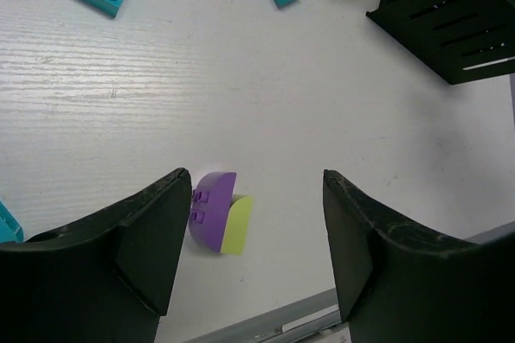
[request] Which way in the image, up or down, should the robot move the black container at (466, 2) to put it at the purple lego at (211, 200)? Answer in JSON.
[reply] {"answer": "down"}
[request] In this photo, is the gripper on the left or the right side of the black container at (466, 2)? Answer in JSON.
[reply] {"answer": "left"}
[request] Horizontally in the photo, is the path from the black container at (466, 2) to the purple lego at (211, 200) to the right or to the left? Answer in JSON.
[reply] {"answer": "left"}
